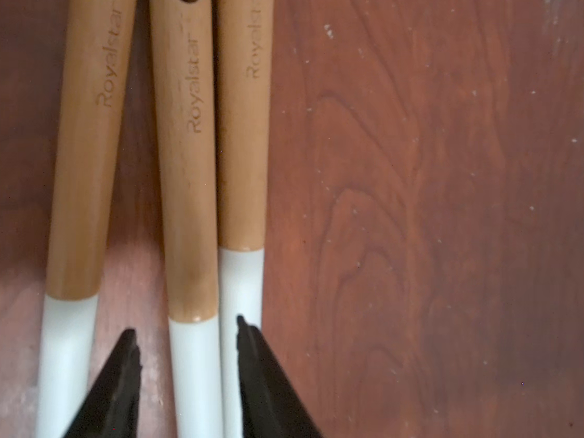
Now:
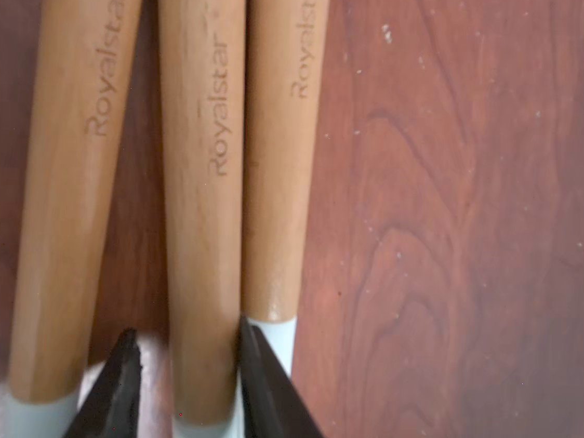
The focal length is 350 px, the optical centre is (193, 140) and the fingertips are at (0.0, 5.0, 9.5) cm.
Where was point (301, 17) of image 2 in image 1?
[250, 20]
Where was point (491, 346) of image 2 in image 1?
[452, 297]
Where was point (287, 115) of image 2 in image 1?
[245, 91]
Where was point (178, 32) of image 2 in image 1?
[163, 33]
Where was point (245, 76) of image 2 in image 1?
[214, 63]
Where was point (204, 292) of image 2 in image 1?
[188, 217]
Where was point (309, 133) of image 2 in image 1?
[263, 104]
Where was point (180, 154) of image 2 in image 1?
[166, 117]
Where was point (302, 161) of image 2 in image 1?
[253, 123]
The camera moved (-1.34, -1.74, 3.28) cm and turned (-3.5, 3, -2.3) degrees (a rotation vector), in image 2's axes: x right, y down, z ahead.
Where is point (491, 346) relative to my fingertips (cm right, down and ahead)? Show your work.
Same point in image 1: (452, 297)
Lens distortion: small
Without the rotation = (452, 297) rotated by (3.5, -3, 2.3) degrees = (413, 276)
Parallax in x = 413 − 491 = -78 px
Pixels from centre = 413 − 193 = 220 px
Depth = (focal length × move right − pixels from centre × move ahead) ÷ parallax = (350 × (-1.34) − 220 × 3.28) ÷ (-78) = (-469 − 721.6) ÷ (-78) = -1190.6 ÷ (-78) = 15.3 cm
Right of the camera ≈ 13.1 cm
Down from the camera ≈ 8.4 cm
Offset = (right, down, depth) − fingertips = (13.1, 8.4, 15.3) − (0.0, 5.0, 9.5) = (13.1, 3.4, 5.8) cm
Between the fingers? no
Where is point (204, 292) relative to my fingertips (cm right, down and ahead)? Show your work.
Same point in image 1: (188, 217)
Lens distortion: small
Without the rotation = (188, 217) rotated by (3.5, -3, 2.3) degrees = (167, 194)
Parallax in y = 194 − 292 = -98 px
Pixels from centre = 194 − 140 = 54 px
Depth = (focal length × move down − pixels from centre × move ahead) ÷ parallax = (350 × (-1.74) − 54 × 3.28) ÷ (-98) = (-609 − 177.12) ÷ (-98) = -786.12 ÷ (-98) = 8.0 cm
Right of the camera ≈ 0.3 cm
Down from the camera ≈ 3.3 cm
Offset = (right, down, depth) − fingertips = (0.3, 3.3, 8.0) − (0.0, 5.0, 9.5) = (0.3, -1.7, -1.5) cm
Between the fingers? no
